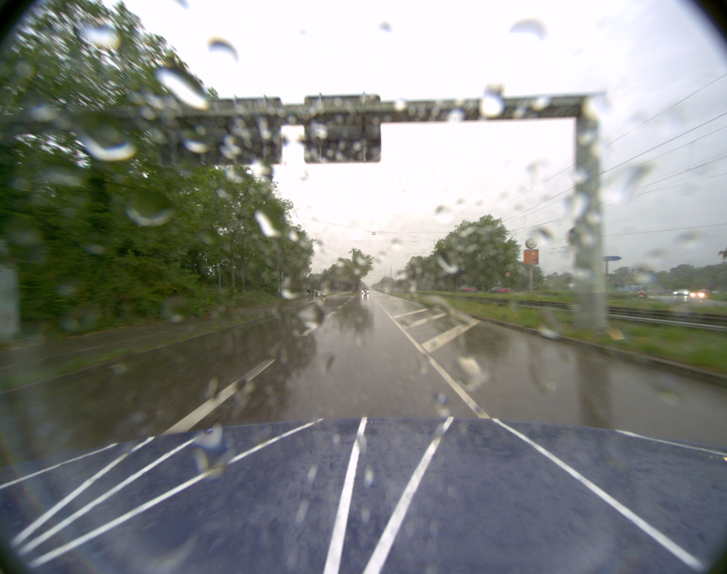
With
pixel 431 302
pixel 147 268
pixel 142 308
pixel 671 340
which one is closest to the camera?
pixel 671 340

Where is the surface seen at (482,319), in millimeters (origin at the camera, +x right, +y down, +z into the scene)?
(5005, 1241, 10844)

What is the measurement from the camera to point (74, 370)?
16.9ft

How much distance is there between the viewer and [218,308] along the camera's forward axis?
1692 centimetres

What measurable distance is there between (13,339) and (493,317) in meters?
15.7

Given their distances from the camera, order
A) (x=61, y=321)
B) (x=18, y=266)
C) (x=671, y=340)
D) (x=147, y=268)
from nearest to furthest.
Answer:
1. (x=671, y=340)
2. (x=18, y=266)
3. (x=61, y=321)
4. (x=147, y=268)

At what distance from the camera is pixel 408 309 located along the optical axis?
18.4m

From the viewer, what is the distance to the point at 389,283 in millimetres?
61552

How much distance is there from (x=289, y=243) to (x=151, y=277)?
30.8 m

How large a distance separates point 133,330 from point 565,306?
23640 mm

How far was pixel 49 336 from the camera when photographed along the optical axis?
26.3 ft

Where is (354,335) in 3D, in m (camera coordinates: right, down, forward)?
(-0.35, 1.60, 8.99)

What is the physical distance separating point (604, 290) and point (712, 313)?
29.6ft

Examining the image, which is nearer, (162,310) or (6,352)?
(6,352)

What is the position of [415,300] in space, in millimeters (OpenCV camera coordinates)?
(5243, 1048, 26598)

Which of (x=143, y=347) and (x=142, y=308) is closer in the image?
(x=143, y=347)

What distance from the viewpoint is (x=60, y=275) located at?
31.2 feet

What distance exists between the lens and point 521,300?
22.5m

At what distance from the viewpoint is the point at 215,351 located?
7.35 meters

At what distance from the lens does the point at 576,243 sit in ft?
22.4

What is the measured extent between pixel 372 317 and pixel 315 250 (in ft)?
151

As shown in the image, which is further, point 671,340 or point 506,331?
point 506,331

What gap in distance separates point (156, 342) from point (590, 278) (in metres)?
12.8
